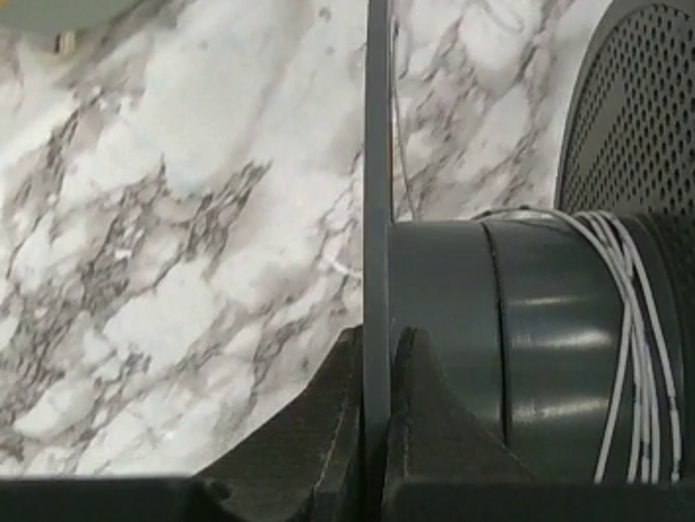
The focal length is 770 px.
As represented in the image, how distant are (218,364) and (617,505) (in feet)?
1.277

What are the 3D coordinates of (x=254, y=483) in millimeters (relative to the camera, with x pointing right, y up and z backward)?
(-9, -22, -78)

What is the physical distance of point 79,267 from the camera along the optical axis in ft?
1.363

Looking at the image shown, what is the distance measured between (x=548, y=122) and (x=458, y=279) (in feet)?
1.105

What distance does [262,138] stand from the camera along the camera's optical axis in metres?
0.444

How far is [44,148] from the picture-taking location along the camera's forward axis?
429mm

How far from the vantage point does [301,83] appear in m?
0.455

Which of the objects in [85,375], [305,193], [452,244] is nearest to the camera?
[452,244]

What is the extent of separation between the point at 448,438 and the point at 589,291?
0.080m

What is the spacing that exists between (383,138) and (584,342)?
7.1 centimetres

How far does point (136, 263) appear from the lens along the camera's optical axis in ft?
1.375

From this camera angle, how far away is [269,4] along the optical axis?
0.465 m

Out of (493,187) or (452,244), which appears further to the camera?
(493,187)

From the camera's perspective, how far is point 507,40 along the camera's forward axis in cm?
47.7

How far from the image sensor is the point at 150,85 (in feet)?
1.457

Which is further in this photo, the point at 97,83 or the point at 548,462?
the point at 97,83

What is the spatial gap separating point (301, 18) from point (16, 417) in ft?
0.883

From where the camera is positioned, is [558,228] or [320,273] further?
[320,273]

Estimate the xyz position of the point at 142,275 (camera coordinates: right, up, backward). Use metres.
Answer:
(-0.107, -0.008, -0.418)

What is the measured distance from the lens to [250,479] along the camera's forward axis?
79 millimetres

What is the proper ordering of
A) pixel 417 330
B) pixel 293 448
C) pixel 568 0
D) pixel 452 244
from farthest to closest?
pixel 568 0, pixel 452 244, pixel 417 330, pixel 293 448

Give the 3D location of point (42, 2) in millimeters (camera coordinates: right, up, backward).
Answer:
(-140, 119, -366)

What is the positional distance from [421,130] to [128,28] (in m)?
0.178
